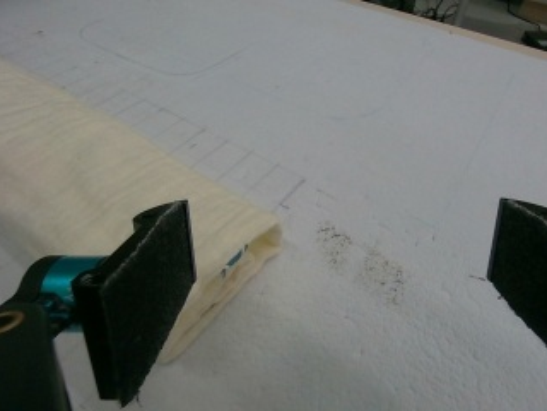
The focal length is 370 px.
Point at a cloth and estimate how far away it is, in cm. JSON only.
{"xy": [58, 170], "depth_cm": 18.0}
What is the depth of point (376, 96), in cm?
27.7
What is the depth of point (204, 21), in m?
0.356
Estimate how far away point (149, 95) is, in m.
0.265
